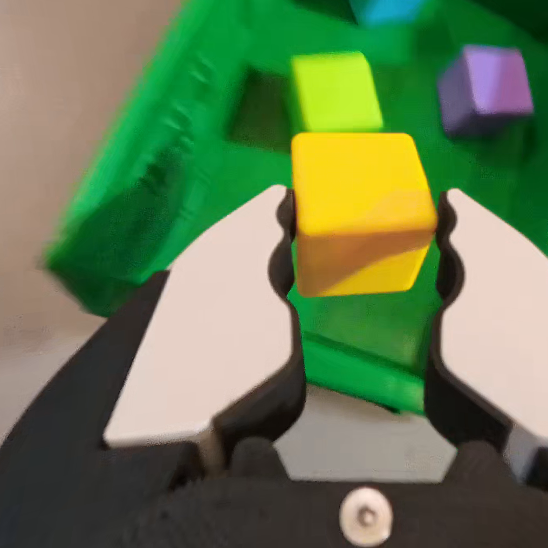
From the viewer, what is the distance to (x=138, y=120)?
0.149 metres

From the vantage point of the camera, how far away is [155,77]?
150mm

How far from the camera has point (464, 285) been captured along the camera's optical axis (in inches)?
3.39

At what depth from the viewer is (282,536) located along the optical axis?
0.054m

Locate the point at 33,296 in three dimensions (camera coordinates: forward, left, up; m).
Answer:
(0.242, 0.109, -0.007)

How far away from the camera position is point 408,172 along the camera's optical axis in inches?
4.94

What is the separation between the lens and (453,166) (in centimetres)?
26.1

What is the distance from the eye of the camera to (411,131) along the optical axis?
0.855ft

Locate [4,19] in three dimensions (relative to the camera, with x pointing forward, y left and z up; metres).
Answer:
(0.250, 0.137, 0.137)

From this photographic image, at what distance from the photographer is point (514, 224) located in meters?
0.253

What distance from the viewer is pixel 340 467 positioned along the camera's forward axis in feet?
0.809

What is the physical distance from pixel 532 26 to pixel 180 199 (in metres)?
0.278

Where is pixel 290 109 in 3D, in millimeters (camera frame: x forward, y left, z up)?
(248, -11, 98)
